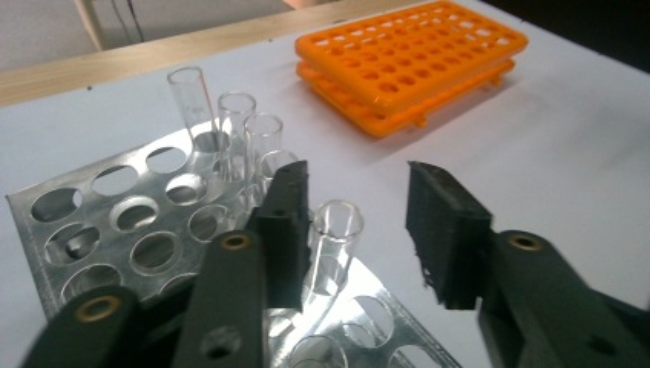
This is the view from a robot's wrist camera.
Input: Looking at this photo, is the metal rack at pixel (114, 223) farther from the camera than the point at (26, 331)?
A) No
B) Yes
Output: A
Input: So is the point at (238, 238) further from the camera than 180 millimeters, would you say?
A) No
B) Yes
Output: A
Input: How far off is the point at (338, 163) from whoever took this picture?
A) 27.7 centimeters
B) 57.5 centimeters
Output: A
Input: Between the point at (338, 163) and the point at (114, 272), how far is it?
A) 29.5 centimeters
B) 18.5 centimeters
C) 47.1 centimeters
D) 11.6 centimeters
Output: B
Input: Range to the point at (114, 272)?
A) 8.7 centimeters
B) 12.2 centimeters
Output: B
